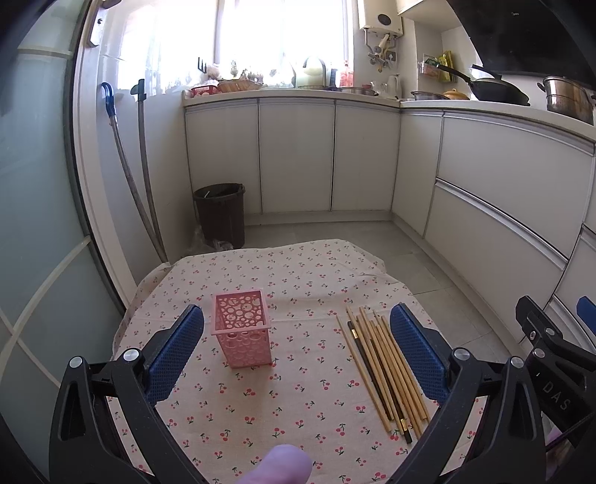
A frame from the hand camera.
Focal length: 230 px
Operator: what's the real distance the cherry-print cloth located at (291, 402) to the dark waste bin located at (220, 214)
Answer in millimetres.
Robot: Roughly 875 millimetres.
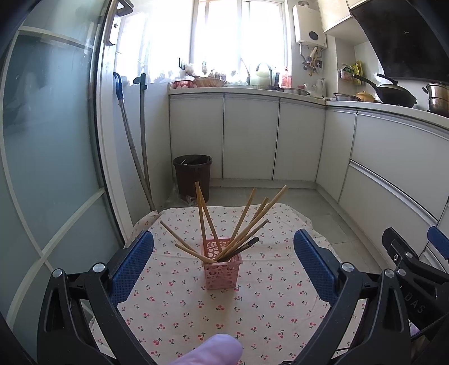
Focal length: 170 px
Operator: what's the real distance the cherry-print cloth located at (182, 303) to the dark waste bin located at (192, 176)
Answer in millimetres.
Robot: Roughly 818 millimetres.
